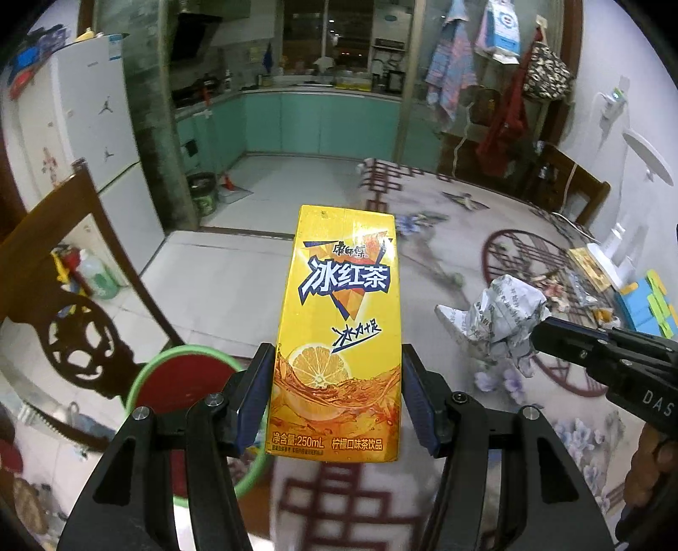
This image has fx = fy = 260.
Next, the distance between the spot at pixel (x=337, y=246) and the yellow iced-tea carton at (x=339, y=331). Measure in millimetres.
45 millimetres.
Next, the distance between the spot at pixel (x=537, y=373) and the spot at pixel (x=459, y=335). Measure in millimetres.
268 millimetres.
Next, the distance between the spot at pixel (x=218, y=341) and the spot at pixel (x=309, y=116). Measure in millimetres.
2222 millimetres.
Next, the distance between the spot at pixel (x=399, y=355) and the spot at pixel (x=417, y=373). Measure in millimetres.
16 millimetres.
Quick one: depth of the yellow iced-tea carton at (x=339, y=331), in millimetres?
113 millimetres.
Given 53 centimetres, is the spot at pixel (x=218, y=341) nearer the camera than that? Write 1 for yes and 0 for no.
0
